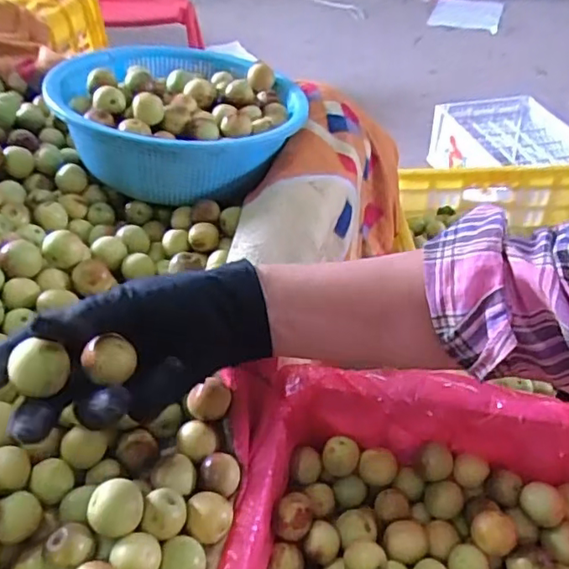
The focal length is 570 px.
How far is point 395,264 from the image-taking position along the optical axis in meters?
0.373

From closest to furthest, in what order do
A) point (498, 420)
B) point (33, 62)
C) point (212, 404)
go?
point (212, 404)
point (498, 420)
point (33, 62)

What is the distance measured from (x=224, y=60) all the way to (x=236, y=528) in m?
0.569

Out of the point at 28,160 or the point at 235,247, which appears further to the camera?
the point at 28,160

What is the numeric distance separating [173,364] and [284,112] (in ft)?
1.316

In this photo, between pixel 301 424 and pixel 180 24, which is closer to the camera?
pixel 301 424

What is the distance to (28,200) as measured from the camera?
0.559 metres

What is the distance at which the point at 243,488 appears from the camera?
38.7 cm

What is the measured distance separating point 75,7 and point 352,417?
873 mm

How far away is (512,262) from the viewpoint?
332 millimetres

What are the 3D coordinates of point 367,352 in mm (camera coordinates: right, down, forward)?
(53, 43, 367)

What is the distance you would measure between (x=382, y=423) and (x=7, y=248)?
332 millimetres

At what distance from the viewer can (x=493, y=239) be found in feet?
1.111

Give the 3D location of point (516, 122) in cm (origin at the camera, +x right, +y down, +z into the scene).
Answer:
(61.1, -42.8, 150.2)

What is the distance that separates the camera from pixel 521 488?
44.5 centimetres

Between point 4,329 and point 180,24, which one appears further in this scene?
point 180,24

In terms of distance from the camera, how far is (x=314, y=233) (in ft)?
1.691

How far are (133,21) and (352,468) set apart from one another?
1705 mm

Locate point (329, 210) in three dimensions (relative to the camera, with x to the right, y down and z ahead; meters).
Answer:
(0.043, -0.071, 0.547)

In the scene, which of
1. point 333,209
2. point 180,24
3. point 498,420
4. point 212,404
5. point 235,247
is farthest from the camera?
point 180,24

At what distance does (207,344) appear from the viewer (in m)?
0.343

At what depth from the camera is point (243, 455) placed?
39.1cm

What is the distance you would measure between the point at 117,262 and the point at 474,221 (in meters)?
0.311
